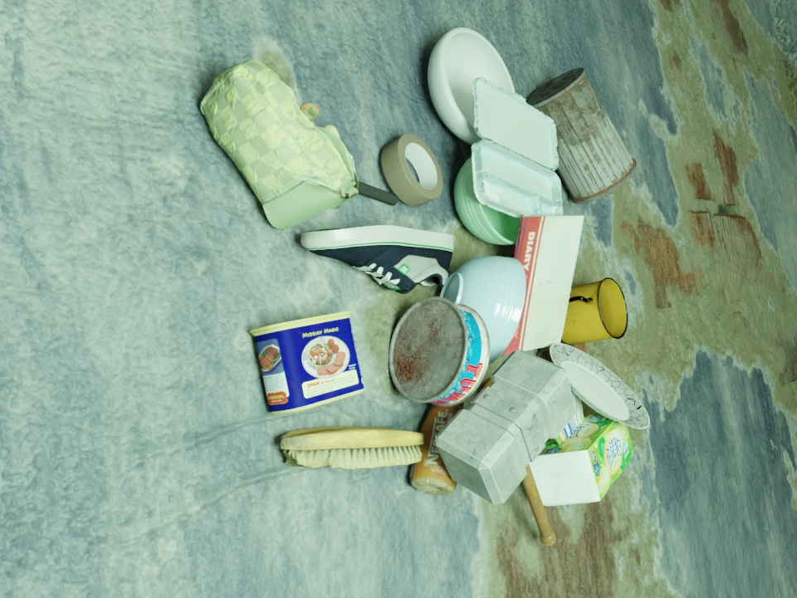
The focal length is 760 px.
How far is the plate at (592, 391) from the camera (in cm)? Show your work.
Edges: (550, 346), (647, 428)
Physical size across the view ≈ 19.6 cm
Size in the image = sqrt((647 - 550)^2 + (428 - 346)^2) = 127 px
Depth = focal length * physical size / size in the image = 760 * 19.6 / 127 = 117.3 cm
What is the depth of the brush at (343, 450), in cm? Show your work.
Edges: (279, 448), (420, 448)
Physical size across the view ≈ 15.8 cm
Size in the image = 420 - 279 = 141 px
Depth = focal length * physical size / size in the image = 760 * 15.8 / 141 = 85.2 cm
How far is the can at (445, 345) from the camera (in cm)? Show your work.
Edges: (438, 296), (439, 406)
Physical size across the view ≈ 13.4 cm
Size in the image = sqrt((439 - 438)^2 + (406 - 296)^2) = 110 px
Depth = focal length * physical size / size in the image = 760 * 13.4 / 110 = 92.6 cm
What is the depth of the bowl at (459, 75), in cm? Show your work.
Edges: (493, 46), (439, 117)
Physical size across the view ≈ 13.3 cm
Size in the image = sqrt((493 - 439)^2 + (117 - 46)^2) = 89 px
Depth = focal length * physical size / size in the image = 760 * 13.3 / 89 = 113.6 cm
